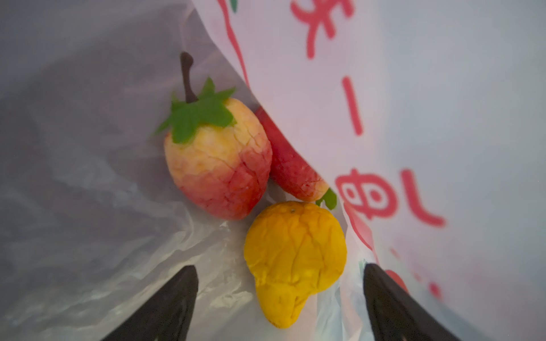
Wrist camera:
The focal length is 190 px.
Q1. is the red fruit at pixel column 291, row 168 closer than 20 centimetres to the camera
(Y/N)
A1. Y

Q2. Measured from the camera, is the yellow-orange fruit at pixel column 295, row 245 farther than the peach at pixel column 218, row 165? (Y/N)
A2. Y

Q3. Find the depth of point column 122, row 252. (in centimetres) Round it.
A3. 10 centimetres

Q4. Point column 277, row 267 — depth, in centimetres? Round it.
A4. 11 centimetres

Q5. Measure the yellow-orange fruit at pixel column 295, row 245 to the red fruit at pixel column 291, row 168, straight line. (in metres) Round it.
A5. 0.04 metres

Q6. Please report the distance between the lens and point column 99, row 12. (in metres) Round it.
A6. 0.08 metres

